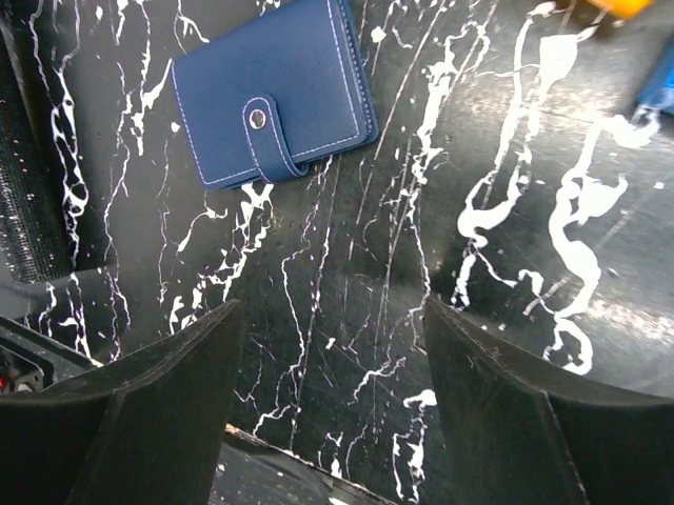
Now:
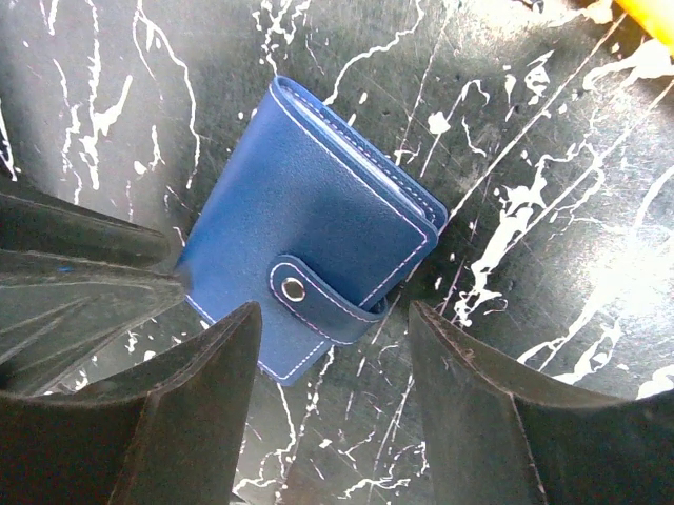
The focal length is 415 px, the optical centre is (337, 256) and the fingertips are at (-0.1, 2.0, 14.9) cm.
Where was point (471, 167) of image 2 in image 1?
[404, 58]
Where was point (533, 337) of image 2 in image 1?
[472, 177]
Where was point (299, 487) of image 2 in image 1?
[312, 405]
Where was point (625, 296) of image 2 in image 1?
[524, 122]
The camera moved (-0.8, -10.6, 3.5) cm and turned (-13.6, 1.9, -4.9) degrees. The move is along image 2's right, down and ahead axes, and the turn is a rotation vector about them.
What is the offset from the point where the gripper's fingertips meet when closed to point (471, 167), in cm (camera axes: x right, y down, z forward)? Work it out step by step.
In image 1: (404, 58)
Lens distortion: small
Without the rotation = (404, 58) rotated by (13.6, -1.9, 4.9) degrees = (423, -72)
Shift in y = -72 - 167 = -239 px
Pixels from centre = -72 - 256 = -328 px
Depth = (focal length * move down - pixels from centre * move ahead) / shift = (415 * (-10.6) - (-328) * 3.5) / (-239) = (-4399 - (-1148)) / (-239) = -3251 / (-239) = 13.6 cm
Right of the camera = (x - centre x) * depth / focal length = (471 - 337) * 13.6 / 415 = 4.4 cm
Down from the camera = (y - centre y) * depth / focal length = (167 - 256) * 13.6 / 415 = -2.9 cm
From the fingertips = (right, down, depth) - fingertips = (4.4, -2.9, 13.6) - (-0.1, 2.0, 14.9) = (4.5, -4.9, -1.3) cm
If I closed now, would that point be between the fingertips? no
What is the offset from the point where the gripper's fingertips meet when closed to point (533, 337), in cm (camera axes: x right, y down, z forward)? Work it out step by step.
In image 1: (472, 177)
Lens distortion: small
Without the rotation = (472, 177) rotated by (13.6, -1.9, 4.9) degrees = (477, 82)
Shift in y = 82 - 337 = -255 px
Pixels from centre = 82 - 256 = -174 px
Depth = (focal length * move down - pixels from centre * move ahead) / shift = (415 * (-10.6) - (-174) * 3.5) / (-255) = (-4399 - (-609)) / (-255) = -3790 / (-255) = 14.9 cm
Right of the camera = (x - centre x) * depth / focal length = (533 - 337) * 14.9 / 415 = 7.0 cm
Down from the camera = (y - centre y) * depth / focal length = (337 - 256) * 14.9 / 415 = 2.9 cm
From the fingertips = (right, down, depth) - fingertips = (7.0, 2.9, 14.9) - (-0.1, 2.0, 14.9) = (7.1, 0.9, 0.0) cm
If I closed now, would that point be between the fingertips? no
